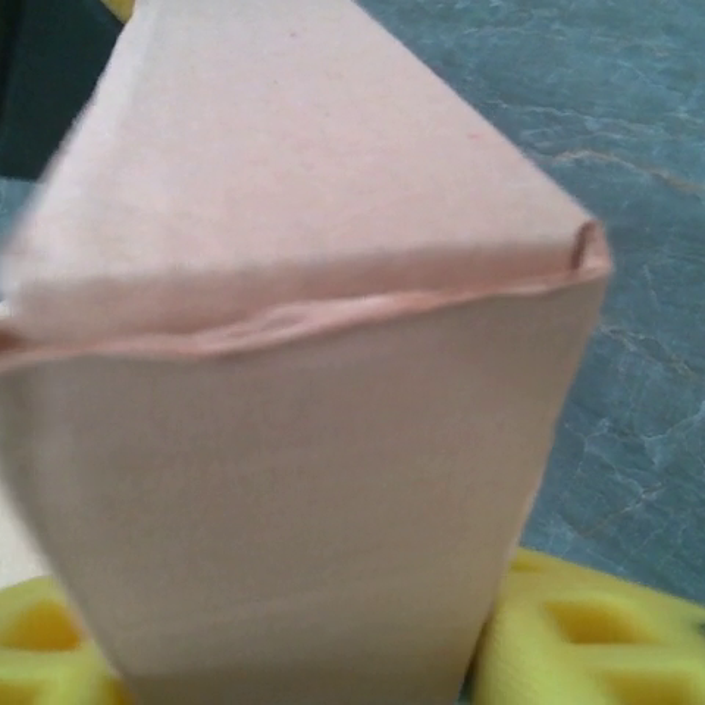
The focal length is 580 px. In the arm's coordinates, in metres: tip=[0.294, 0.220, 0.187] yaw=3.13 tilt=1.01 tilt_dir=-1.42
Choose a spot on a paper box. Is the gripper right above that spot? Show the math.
Paper box: at (263, 395)
Where the gripper would land: (325, 563)
Gap right in the picture ≈ 0.009 m, after correcting for the viewing angle (in raw pixels, the point is left of the landing spot)
Gap up in the picture ≈ 0.003 m
Picture right, in the arm's axes = (cos(yaw), sin(yaw)) = (cos(3.13), sin(3.13)) = (-1.000, 0.012)
Picture up, in the arm's axes = (-sin(yaw), cos(yaw)) = (-0.012, -1.000)
Move = gap right × picture right + gap up × picture up = 0.009 × (-1.000, 0.012) + 0.003 × (-0.012, -1.000) = (-0.009, -0.003) m
Goal = tip + move = (0.294, 0.220) + (-0.009, -0.003) = (0.285, 0.217) m
Distance to move = √((-0.009)² + (-0.003)²) = 0.009 m
Lined up (within 0.02 m)? 0.009 < 0.02, so yes
